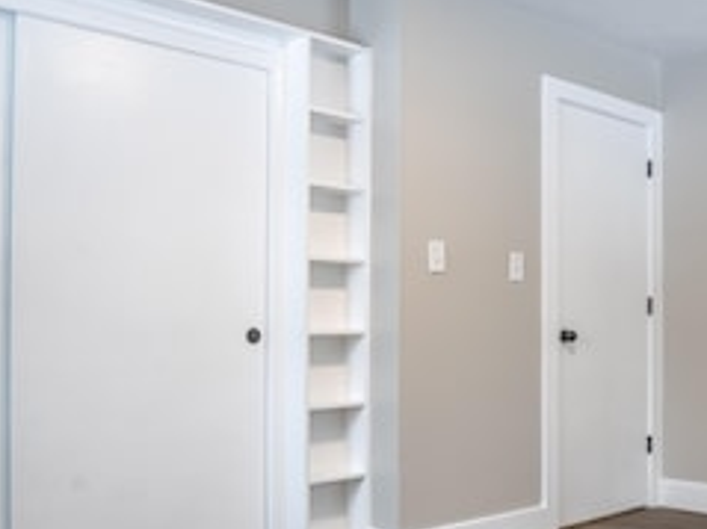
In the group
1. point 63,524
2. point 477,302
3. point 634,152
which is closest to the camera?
point 63,524

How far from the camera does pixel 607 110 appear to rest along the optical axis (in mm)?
4275

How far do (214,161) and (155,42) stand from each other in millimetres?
445

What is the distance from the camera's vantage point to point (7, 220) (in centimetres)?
310

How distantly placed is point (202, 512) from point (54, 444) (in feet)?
1.93

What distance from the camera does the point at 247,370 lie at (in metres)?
3.52

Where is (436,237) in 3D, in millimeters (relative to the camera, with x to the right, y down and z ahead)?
(356, -105, 3620)

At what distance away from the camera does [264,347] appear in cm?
356

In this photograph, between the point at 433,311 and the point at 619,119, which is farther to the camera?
the point at 619,119

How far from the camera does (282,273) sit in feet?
11.7

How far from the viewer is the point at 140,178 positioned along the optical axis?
3.34m

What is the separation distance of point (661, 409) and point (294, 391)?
206cm

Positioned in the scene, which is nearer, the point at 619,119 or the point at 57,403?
the point at 57,403

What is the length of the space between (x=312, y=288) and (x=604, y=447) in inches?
66.2

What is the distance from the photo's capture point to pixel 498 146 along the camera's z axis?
12.6 feet

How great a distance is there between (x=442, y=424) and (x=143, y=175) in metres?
1.45

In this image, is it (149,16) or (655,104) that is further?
(655,104)

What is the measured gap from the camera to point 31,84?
124 inches

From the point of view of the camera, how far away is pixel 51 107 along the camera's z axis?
3.18m

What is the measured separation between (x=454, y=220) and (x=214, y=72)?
3.49ft

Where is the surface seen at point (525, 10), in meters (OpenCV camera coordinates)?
(0.79, -1.15, 3.98)

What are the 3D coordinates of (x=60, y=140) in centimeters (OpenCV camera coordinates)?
(-91, -39, 319)

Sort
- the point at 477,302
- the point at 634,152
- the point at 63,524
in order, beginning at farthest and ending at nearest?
the point at 634,152, the point at 477,302, the point at 63,524
